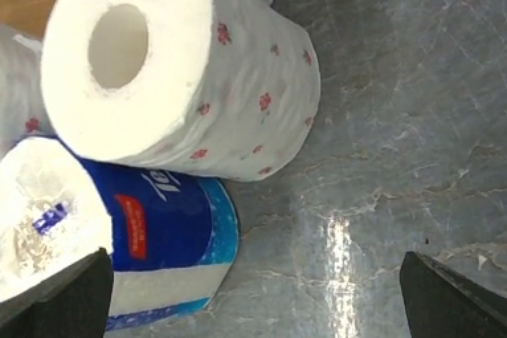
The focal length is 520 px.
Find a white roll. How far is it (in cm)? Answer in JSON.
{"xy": [172, 70], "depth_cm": 22.0}
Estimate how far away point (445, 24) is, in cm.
27.8
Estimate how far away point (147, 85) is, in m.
0.227
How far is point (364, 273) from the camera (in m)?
0.293
